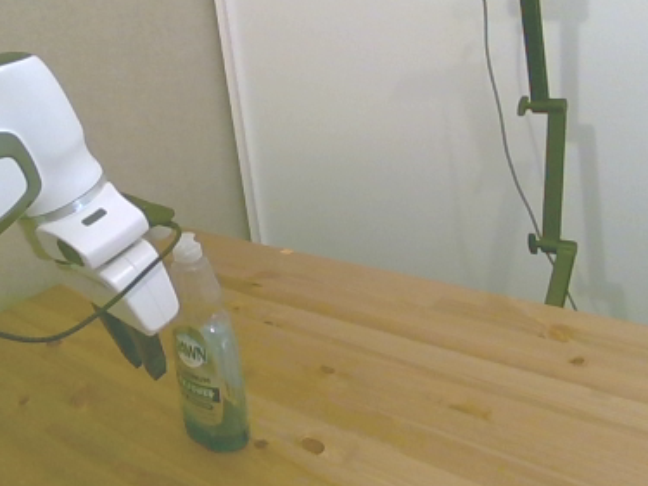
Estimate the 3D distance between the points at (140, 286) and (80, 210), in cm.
8.4
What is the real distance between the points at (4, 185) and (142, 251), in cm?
12.5
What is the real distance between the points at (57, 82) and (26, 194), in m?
0.103
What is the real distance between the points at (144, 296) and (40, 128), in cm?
16.2
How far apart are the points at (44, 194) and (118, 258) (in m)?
0.081
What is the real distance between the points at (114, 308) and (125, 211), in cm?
9.7
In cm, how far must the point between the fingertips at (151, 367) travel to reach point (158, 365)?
3.3
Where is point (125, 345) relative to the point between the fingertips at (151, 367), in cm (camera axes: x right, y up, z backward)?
-2.7, 2.3, 0.1
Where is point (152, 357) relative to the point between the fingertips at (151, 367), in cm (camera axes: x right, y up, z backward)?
0.9, 2.2, 3.7
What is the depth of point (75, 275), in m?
0.656
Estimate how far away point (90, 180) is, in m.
0.590
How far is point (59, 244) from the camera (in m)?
0.572
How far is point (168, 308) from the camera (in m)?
0.585
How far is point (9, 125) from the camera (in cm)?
53.6
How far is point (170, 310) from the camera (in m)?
0.586
